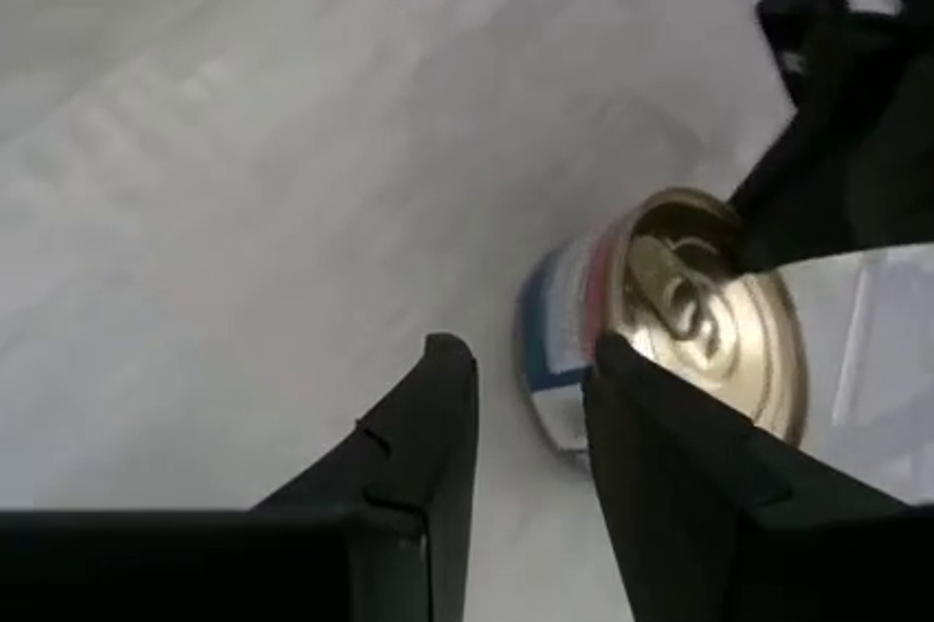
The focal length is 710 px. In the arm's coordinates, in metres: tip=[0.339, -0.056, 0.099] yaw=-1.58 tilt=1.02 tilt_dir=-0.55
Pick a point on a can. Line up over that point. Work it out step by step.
Can: at (642, 282)
Going straight down, the gripper lands at: (292, 449)
Offset right in the picture ~ 0.074 m
Offset up in the picture ~ 0.047 m
Picture right, in the arm's axes = (cos(yaw), sin(yaw)) = (cos(-1.58), sin(-1.58)) = (-0.009, -1.000)
Picture up, in the arm's axes = (-sin(yaw), cos(yaw)) = (1.000, -0.009)
Move = offset right * picture right + offset up * picture up = 0.074 * (-0.009, -1.000) + 0.047 * (1.000, -0.009) = (0.046, -0.074) m
Target = tip + move = (0.339, -0.056) + (0.046, -0.074) = (0.385, -0.130) m
Distance to move = sqrt(0.046**2 + (-0.074)**2) = 0.087 m
Already lined up (within 0.02 m)? 0.087 >= 0.02, so no
